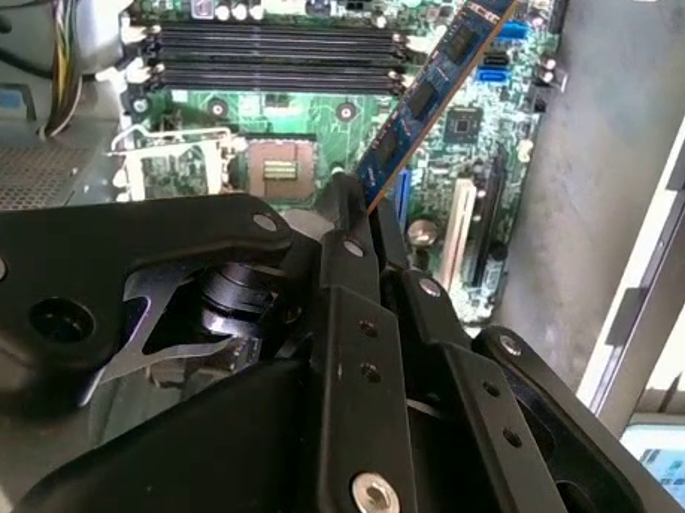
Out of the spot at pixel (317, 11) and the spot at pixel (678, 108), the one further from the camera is the spot at pixel (317, 11).
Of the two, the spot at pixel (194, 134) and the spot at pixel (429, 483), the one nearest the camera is the spot at pixel (429, 483).
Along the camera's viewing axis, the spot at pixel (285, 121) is 34.6 cm out.
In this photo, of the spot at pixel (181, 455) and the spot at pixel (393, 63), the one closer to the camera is the spot at pixel (181, 455).
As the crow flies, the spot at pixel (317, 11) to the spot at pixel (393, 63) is 5.3 cm.
